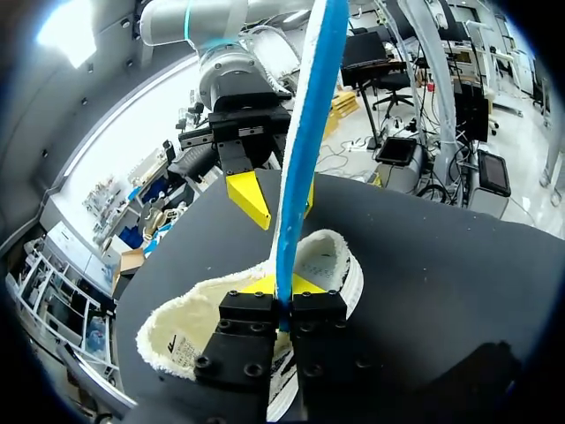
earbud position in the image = Earbud not visible
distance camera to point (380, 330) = 4.7 inches
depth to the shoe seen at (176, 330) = 3.5 inches
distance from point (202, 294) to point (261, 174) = 13.6 inches
